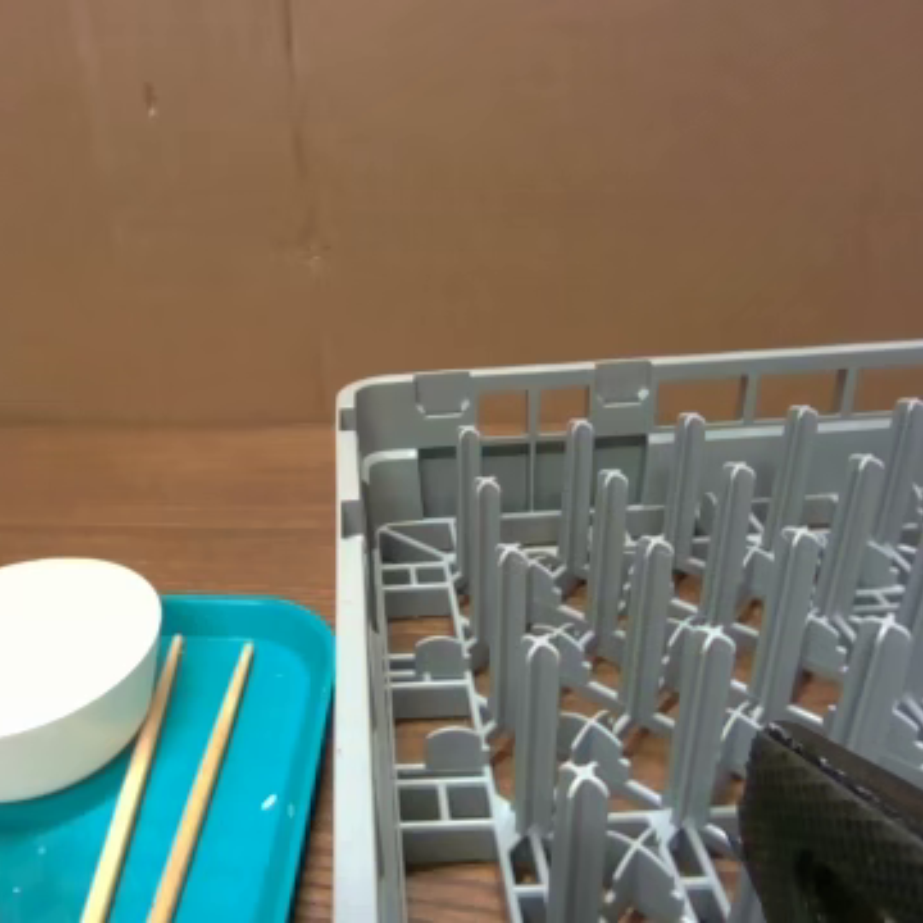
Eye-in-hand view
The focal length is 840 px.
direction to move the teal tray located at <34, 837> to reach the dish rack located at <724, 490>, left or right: right
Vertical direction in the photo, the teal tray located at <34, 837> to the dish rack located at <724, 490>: up.
